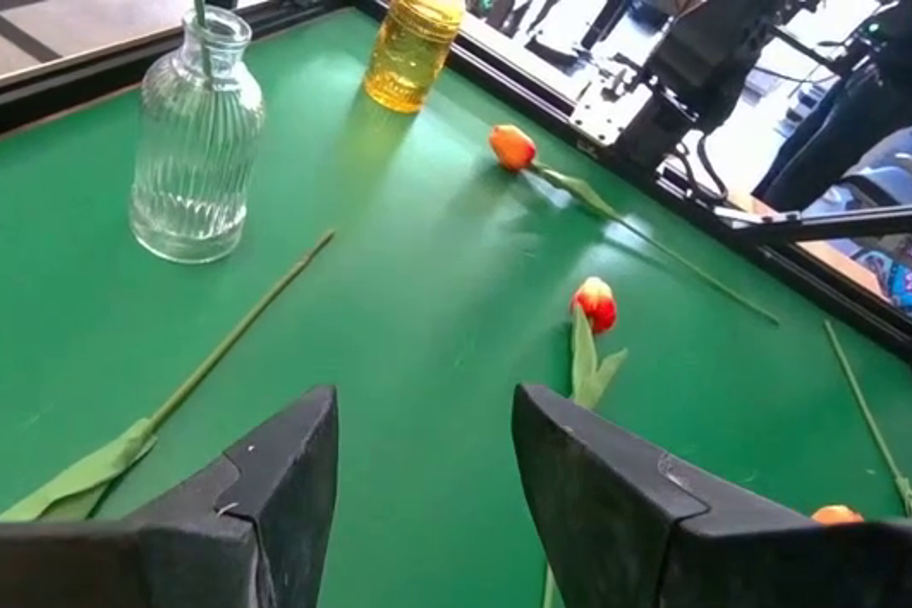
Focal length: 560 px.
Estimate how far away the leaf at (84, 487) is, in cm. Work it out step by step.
Physical size ≈ 1.9 cm
Opposite edges: (70, 467), (96, 504)
Size in the image = sqrt((96 - 70)^2 + (504 - 467)^2) = 45 px
Depth = focal length * physical size / size in the image = 560 * 1.9 / 45 = 23.6 cm
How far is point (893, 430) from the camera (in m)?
0.493
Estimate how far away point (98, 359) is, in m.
0.267
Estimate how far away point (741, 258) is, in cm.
59.0
